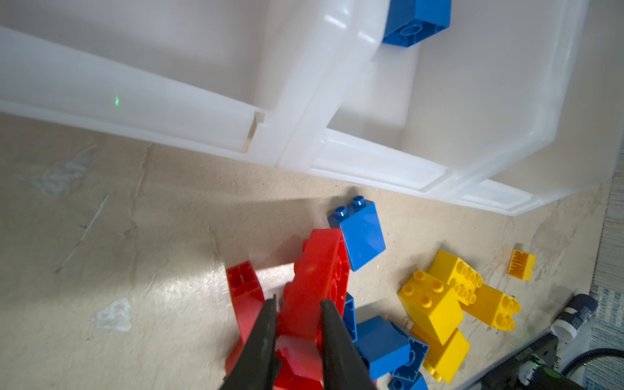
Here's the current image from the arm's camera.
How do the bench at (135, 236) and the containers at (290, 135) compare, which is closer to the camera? containers
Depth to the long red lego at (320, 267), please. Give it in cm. 11.0
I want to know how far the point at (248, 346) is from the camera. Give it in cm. 6.8
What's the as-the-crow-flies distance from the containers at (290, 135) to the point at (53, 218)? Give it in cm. 11.5
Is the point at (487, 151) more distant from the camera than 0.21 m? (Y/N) N
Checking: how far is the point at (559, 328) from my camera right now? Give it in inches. 14.2
